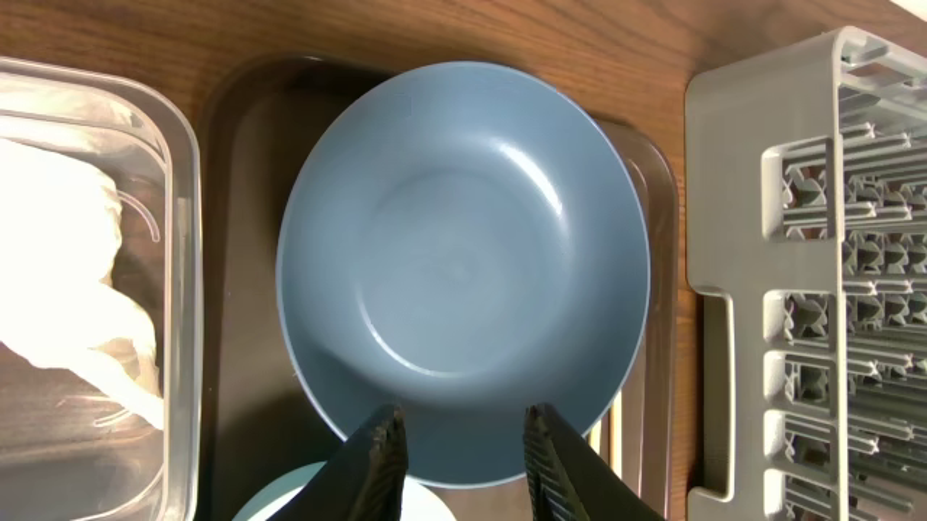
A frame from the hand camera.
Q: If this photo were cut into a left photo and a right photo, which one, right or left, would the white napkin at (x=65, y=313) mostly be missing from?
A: right
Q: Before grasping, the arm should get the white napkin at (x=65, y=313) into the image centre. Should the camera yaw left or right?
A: left
